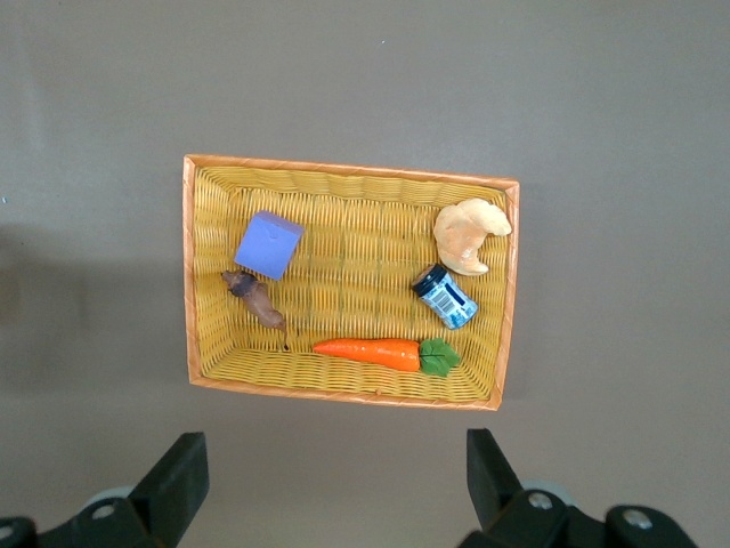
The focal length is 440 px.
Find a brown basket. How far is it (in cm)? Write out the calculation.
Pixel: (368, 217)
Edges: (185, 271), (514, 296)
Size in pixels = √((514 − 185)² + (296 − 271)²) = 330 px
True size ≈ 39.1 cm
Distance = focal length × true size ÷ size in pixels = 440 × 39.1 ÷ 330 = 52.1 cm
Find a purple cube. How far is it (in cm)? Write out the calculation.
Pixel: (272, 236)
Edges: (256, 272), (280, 217)
Size in pixels = √((280 − 256)² + (272 − 217)²) = 60 px
True size ≈ 7.2 cm
Distance = focal length × true size ÷ size in pixels = 440 × 7.2 ÷ 60 = 52.8 cm
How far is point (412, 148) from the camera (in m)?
0.563
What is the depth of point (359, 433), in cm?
61.6
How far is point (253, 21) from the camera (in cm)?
54.6
